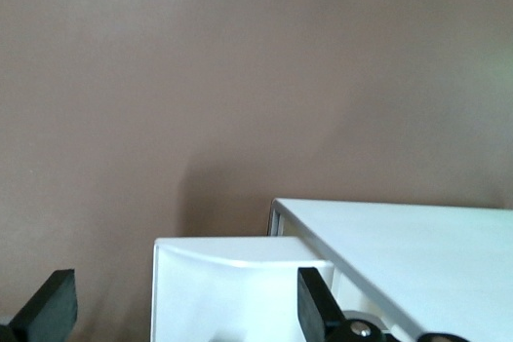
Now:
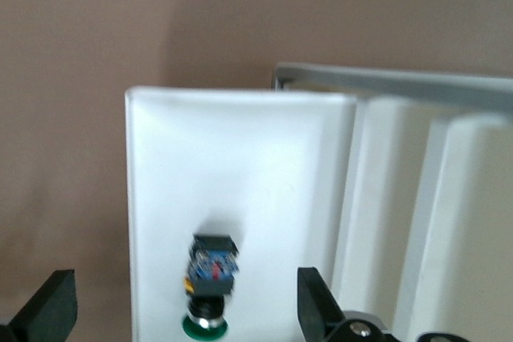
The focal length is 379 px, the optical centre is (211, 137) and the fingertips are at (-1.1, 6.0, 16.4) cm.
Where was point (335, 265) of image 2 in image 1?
out of view
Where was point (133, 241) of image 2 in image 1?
out of view
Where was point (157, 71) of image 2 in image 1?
[177, 203]
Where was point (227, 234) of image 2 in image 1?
out of view
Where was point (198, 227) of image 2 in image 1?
out of view
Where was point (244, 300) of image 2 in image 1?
out of view
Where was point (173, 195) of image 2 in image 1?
[187, 319]
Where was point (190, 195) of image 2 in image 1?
[201, 319]
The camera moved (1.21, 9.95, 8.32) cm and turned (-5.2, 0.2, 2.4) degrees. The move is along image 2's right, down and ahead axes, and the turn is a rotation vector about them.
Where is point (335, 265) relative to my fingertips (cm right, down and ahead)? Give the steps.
Match in image 1: out of view, so can't triangulate
Depth ≈ 34.1 cm
Right of the camera = (x - centre x) · depth / focal length = (335 - 211) · 34.1 / 379 = 11.2 cm
Down from the camera = (y - centre y) · depth / focal length = (265 - 137) · 34.1 / 379 = 11.5 cm
Offset = (right, down, depth) - fingertips = (11.2, 11.5, 34.1) - (-1.1, 6.0, 16.4) = (12.3, 5.5, 17.7) cm
Would the fingertips close on that exact spot? no
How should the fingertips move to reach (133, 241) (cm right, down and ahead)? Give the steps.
Match in image 1: out of view, so can't triangulate
Depth ≈ 30.1 cm
Right of the camera = (x - centre x) · depth / focal length = (133 - 211) · 30.1 / 379 = -6.2 cm
Down from the camera = (y - centre y) · depth / focal length = (241 - 137) · 30.1 / 379 = 8.3 cm
Offset = (right, down, depth) - fingertips = (-6.2, 8.3, 30.1) - (-1.1, 6.0, 16.4) = (-5.1, 2.3, 13.7) cm
Would the fingertips close on that exact spot? no
